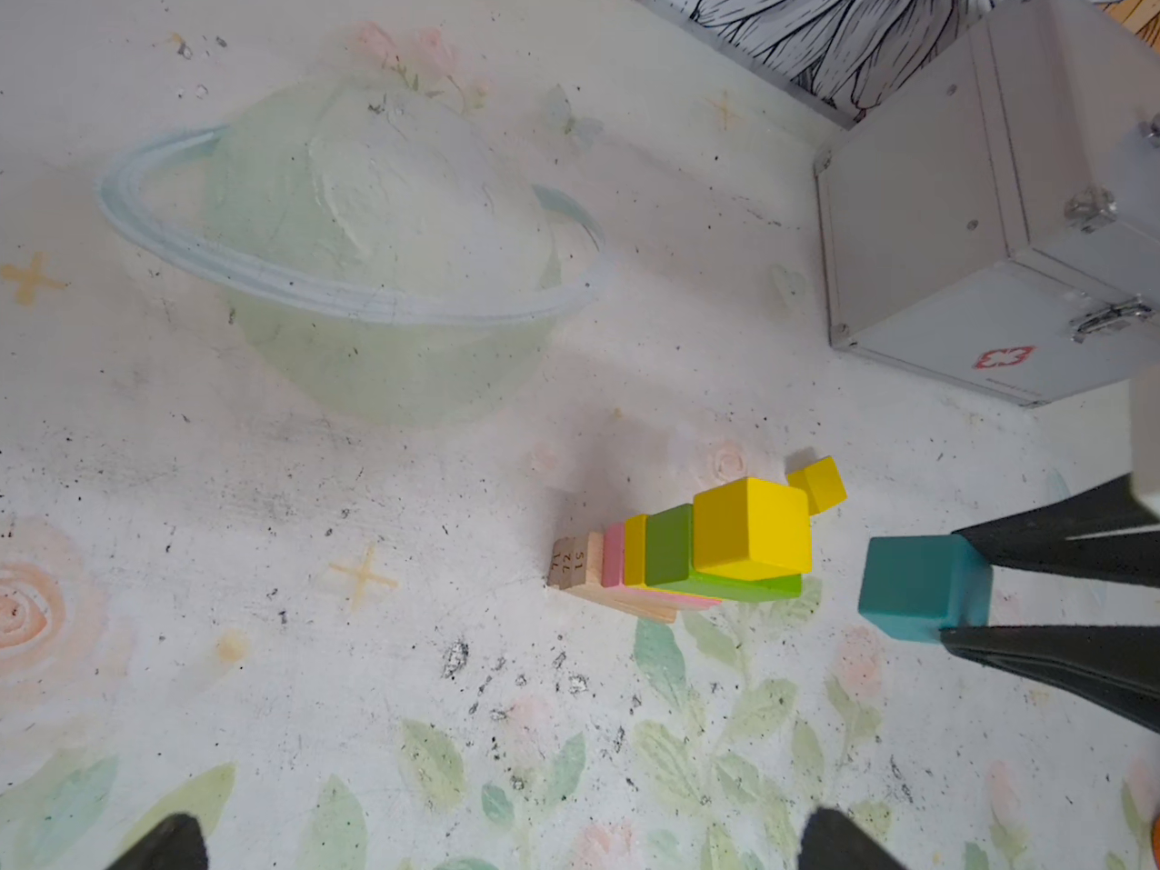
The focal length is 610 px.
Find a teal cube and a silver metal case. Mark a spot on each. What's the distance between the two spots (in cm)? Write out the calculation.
Teal cube: pixel (921, 587), depth ≈ 21.6 cm
Silver metal case: pixel (1024, 232), depth ≈ 34.9 cm
Gap across the image ≈ 22.8 cm
Depth gap = 34.9 − 21.6 = 13.3 cm
Straight-line distance = √(gap across the image² + depth gap²) = √(22.8² + 13.3²) = 26.4 cm
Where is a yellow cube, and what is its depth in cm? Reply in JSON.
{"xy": [751, 528], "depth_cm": 21.9}
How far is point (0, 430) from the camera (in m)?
0.249
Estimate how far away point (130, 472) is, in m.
0.265
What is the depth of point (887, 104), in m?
0.438
